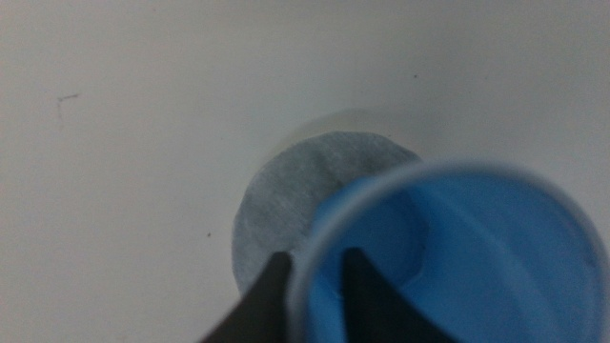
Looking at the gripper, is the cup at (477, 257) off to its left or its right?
right
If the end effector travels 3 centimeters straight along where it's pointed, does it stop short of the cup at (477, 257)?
yep
